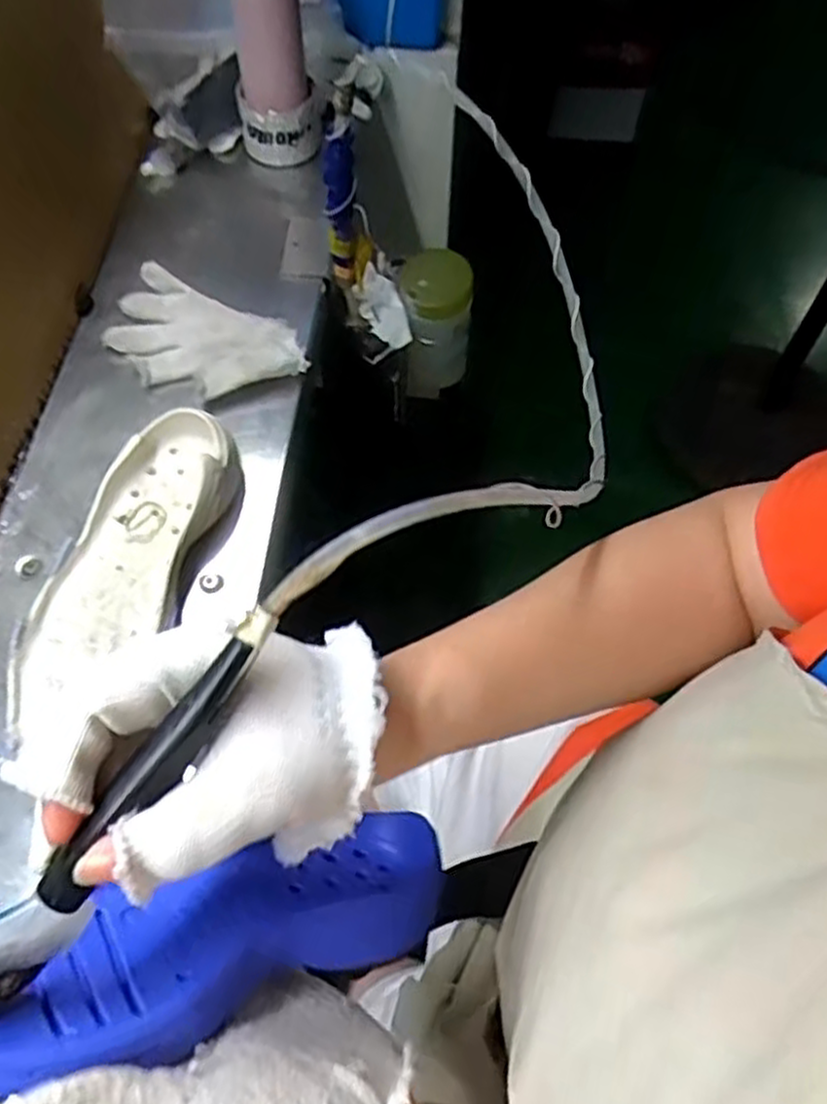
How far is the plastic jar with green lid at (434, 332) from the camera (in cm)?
85.1
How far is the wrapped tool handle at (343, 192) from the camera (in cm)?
68.0
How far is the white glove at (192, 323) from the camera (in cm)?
67.0
